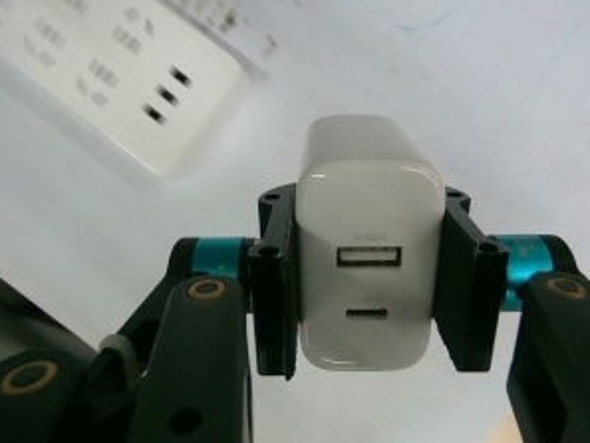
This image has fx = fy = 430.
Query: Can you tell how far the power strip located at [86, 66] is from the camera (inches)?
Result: 10.6 inches
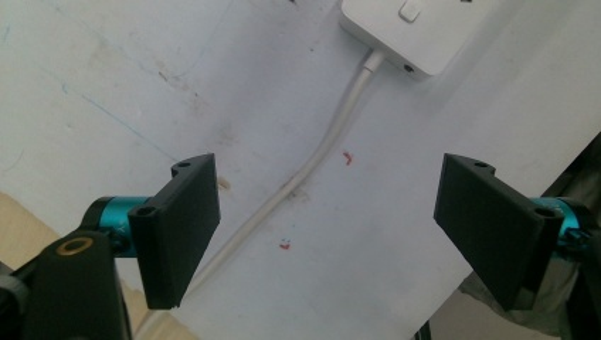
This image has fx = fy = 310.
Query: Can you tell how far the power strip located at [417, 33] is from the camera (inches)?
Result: 8.4 inches
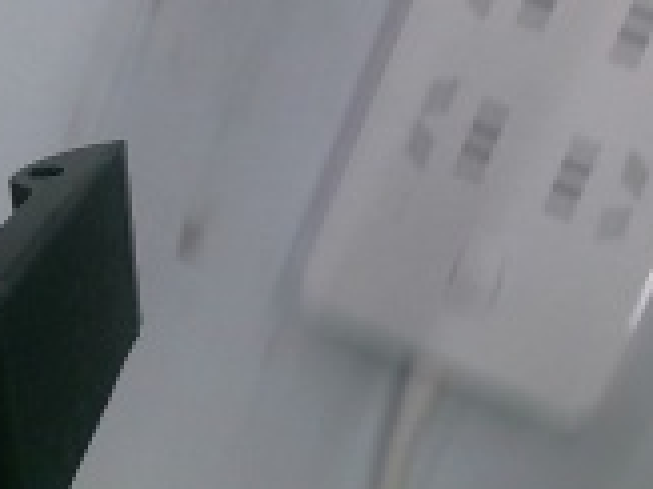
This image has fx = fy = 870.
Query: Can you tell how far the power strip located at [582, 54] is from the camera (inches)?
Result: 8.5 inches
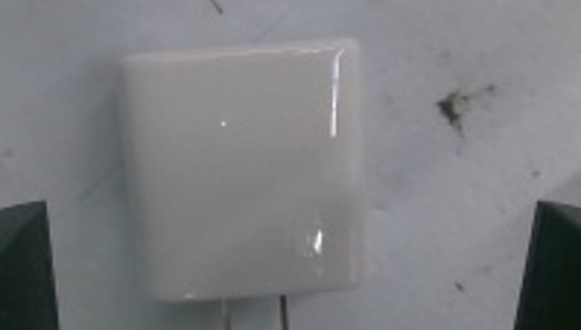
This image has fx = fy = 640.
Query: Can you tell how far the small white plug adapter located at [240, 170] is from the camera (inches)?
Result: 4.6 inches
